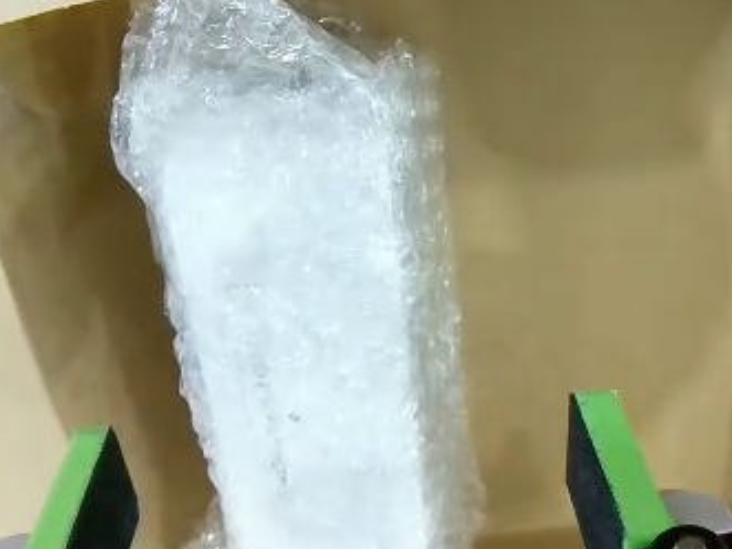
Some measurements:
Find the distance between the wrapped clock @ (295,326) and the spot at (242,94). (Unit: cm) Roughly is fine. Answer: I get 5 centimetres.
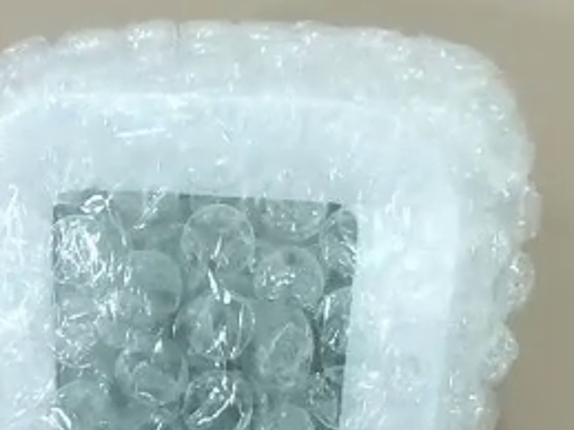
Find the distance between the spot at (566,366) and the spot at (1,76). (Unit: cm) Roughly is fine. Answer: I get 14 centimetres.
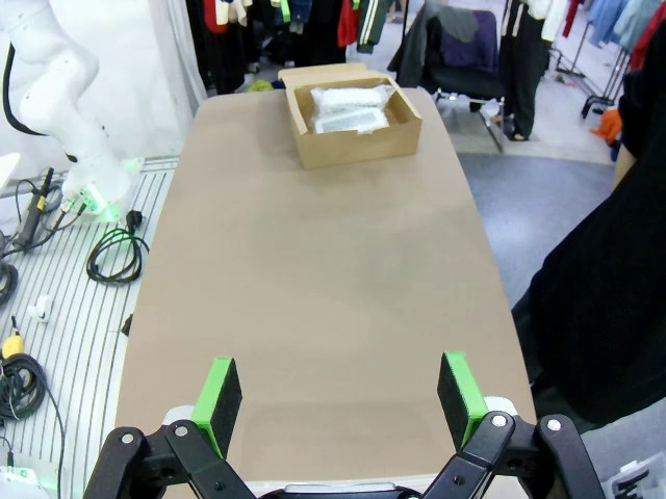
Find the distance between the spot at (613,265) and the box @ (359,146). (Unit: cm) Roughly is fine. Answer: I get 50 centimetres.
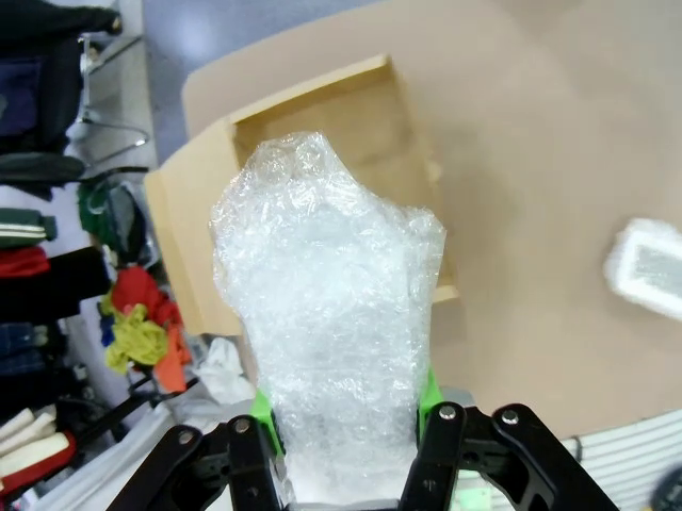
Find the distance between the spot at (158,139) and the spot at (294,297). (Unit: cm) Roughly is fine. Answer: I get 173 centimetres.
